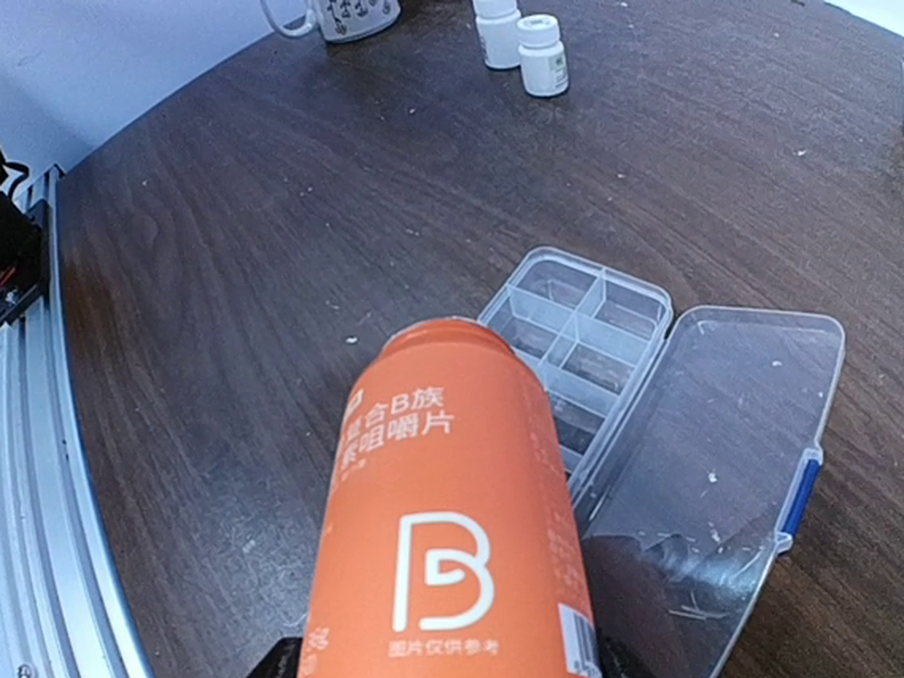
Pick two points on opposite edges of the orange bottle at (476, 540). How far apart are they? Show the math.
True span ≈ 4.5 cm
Endpoints: (321, 540), (577, 540)
Span in pixels = 577 - 321 = 256 px
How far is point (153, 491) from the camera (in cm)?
22.5
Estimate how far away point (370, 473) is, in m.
0.094
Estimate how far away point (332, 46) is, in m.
0.456
